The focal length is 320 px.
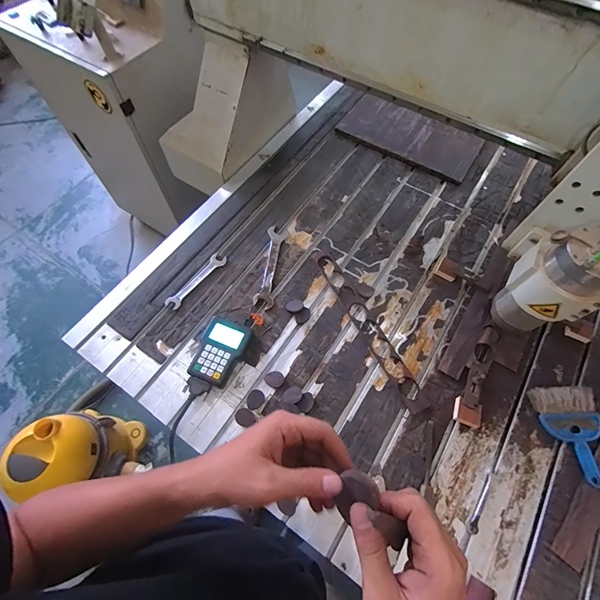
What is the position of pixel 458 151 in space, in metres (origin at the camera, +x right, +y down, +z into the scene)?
(0.517, -0.483, 1.057)

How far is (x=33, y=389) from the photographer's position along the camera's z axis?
146.0 cm

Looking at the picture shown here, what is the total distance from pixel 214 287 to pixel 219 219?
22.3 centimetres

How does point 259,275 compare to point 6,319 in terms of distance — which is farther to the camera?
point 6,319

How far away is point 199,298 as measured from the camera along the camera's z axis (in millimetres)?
820

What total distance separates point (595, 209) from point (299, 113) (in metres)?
0.946

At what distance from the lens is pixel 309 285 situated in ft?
2.766

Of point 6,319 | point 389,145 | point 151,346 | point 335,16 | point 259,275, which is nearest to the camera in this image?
point 335,16

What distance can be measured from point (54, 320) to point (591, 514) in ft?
6.643

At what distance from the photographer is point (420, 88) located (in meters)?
0.640

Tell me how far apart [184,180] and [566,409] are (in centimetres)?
124.0

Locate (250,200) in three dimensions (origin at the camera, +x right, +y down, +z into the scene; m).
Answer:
(-0.147, -0.297, 0.966)

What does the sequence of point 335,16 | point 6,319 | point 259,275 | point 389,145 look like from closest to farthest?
point 335,16 < point 259,275 < point 389,145 < point 6,319

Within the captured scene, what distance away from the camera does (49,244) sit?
183.0 cm

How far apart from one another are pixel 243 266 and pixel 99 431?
2.838 ft

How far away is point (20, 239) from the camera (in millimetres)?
1834

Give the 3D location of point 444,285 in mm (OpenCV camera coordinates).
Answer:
(375, -37, 842)

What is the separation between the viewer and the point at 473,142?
107.2 centimetres

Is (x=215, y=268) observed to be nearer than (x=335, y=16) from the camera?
No

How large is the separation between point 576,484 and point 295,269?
2.449 feet

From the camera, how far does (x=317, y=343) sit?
77.2 centimetres

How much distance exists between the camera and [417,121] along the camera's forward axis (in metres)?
1.118

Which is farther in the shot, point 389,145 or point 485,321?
point 389,145
